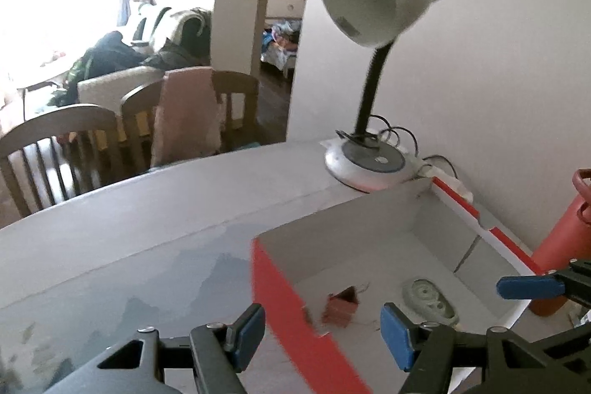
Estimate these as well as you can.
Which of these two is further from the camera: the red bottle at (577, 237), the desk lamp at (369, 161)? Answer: desk lamp
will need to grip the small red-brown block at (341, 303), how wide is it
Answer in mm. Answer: 31
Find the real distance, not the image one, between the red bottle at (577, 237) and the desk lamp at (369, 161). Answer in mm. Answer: 369
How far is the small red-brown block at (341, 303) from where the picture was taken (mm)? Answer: 303
